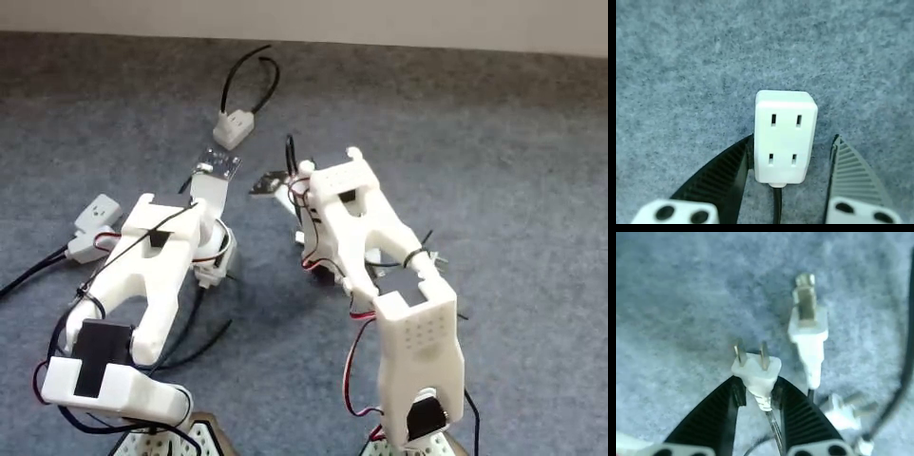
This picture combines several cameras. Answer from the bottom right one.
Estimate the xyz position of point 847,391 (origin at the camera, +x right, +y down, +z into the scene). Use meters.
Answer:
(0.046, 0.029, 0.126)

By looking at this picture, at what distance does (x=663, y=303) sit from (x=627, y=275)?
0.068ft

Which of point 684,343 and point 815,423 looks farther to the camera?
point 684,343

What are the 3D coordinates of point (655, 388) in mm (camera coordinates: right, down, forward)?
(-86, 33, 158)

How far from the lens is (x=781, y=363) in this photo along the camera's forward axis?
0.118 meters

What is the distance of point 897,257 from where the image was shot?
81 millimetres

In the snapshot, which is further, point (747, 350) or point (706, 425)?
point (747, 350)

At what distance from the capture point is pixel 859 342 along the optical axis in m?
0.104

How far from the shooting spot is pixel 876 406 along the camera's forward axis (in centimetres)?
13.0

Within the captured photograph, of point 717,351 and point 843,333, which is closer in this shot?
point 843,333

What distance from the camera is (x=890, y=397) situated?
124 millimetres

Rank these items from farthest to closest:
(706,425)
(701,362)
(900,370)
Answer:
1. (701,362)
2. (900,370)
3. (706,425)

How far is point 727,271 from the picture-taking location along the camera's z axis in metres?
0.095

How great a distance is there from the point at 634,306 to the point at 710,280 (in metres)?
0.048

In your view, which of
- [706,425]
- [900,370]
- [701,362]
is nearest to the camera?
[706,425]

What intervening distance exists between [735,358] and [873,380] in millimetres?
79

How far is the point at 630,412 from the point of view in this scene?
0.187 metres

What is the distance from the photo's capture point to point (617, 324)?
0.124 meters

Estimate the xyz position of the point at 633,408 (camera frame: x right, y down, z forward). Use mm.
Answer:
(-119, 56, 182)

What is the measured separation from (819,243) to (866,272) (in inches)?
0.88

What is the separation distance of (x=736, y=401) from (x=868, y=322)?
0.078 meters

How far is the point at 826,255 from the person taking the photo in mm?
84

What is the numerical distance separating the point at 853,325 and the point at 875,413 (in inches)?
2.70
